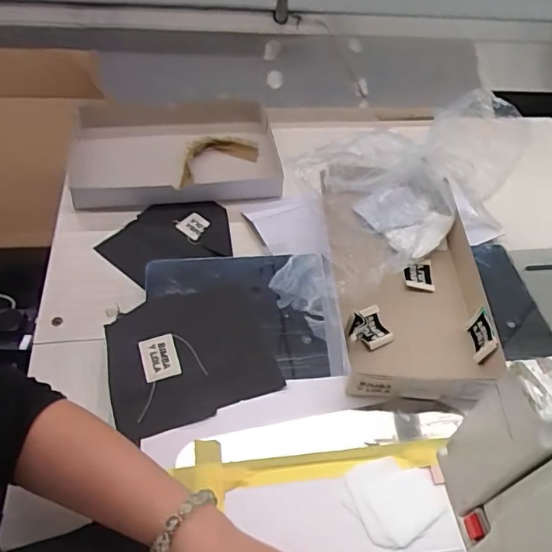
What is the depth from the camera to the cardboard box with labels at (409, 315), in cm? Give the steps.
Edge pixels: (457, 214), (458, 398)
Physical size parallel to the image plane ≈ 20.8 cm
Size in the image = √((458 − 457)² + (398 − 214)²) = 184 px
Focal length ≈ 510 px
Distance = focal length × physical size / size in the image = 510 × 20.8 / 184 = 57.7 cm
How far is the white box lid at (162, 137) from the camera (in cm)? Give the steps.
Edge pixels: (68, 158), (278, 151)
Physical size parallel to the image plane ≈ 29.8 cm
Size in the image = √((278 − 68)² + (158 − 151)²) = 210 px
Distance = focal length × physical size / size in the image = 510 × 29.8 / 210 = 72.4 cm
